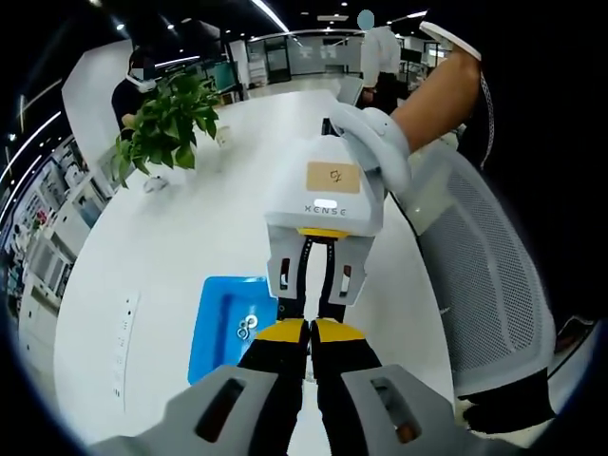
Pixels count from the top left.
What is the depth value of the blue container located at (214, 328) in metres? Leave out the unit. 0.252
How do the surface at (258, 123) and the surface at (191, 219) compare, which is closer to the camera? surface at (191, 219)
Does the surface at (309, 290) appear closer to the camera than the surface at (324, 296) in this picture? No.
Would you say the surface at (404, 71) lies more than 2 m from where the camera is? Yes.
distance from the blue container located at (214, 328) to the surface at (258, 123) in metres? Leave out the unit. 0.898
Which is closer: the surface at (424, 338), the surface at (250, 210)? surface at (424, 338)
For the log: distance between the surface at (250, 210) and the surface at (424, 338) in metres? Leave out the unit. 0.418
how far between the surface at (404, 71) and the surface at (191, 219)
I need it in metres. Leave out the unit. 5.350
